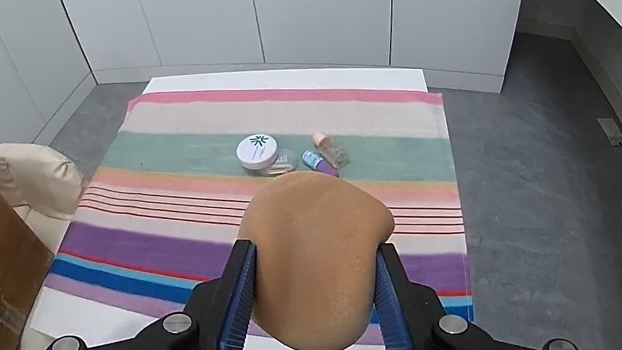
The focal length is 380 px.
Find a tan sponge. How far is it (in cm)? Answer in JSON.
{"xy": [318, 271], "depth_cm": 10.8}
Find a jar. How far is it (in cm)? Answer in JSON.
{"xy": [258, 151], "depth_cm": 51.0}
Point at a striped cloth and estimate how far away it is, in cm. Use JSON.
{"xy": [161, 241], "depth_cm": 45.8}
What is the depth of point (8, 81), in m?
1.090
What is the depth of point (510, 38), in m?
1.141
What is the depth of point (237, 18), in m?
1.281
